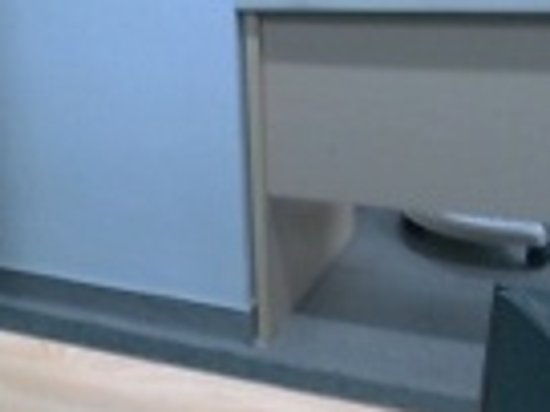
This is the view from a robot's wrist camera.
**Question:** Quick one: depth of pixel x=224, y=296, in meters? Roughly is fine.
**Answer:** 1.79 meters

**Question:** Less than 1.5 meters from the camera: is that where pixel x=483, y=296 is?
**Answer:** no

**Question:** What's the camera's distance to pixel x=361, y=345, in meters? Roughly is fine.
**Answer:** 1.77 meters

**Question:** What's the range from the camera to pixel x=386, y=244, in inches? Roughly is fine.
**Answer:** 87 inches

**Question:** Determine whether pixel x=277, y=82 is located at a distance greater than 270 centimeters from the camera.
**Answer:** no

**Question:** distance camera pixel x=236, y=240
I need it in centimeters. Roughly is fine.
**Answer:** 173 centimeters

